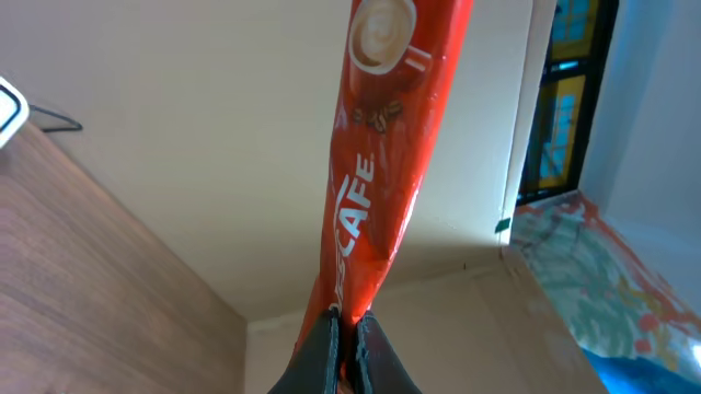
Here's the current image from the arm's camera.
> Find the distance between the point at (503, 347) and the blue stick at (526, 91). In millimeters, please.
I don't see a blue stick.
> How far from the camera would you say the point at (661, 35) is? In millimeters, please.
1733 mm
> Does the point at (504, 105) appear closer to the camera than the point at (123, 88) in this picture? (yes/no)
No
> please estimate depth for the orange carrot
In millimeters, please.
I don't see an orange carrot.
> Can you see a stick? (yes/no)
Yes
